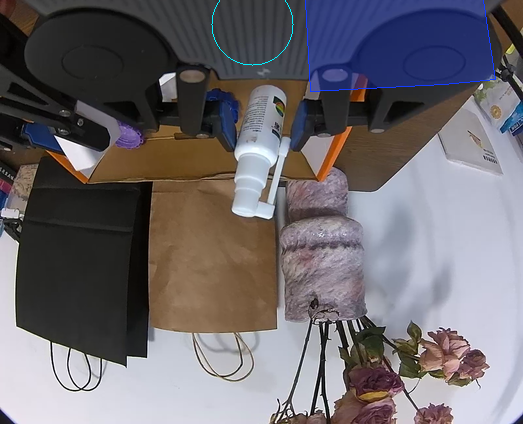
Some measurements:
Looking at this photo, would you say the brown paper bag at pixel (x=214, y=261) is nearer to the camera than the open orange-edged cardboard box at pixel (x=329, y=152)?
No.
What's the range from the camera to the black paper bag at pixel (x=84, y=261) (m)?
0.286
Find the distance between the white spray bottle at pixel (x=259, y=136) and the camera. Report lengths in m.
0.139
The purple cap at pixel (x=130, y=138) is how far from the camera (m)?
0.276
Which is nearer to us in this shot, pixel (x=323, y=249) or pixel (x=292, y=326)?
pixel (x=323, y=249)
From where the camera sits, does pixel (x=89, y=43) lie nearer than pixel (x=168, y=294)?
Yes.
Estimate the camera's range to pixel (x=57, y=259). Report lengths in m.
0.276
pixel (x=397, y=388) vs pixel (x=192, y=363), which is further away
pixel (x=192, y=363)
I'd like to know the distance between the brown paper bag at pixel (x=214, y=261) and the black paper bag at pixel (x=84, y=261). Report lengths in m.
0.205
